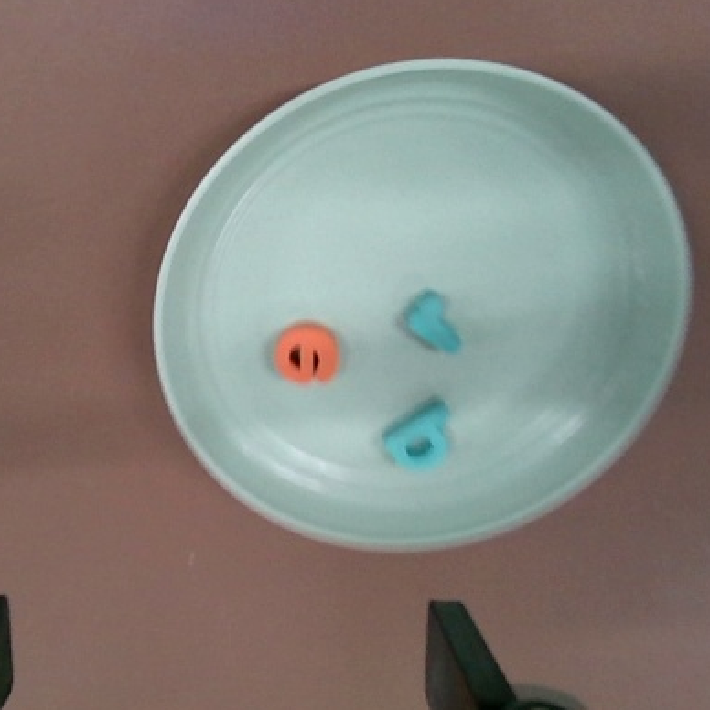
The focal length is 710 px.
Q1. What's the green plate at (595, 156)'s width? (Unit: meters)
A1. 0.197

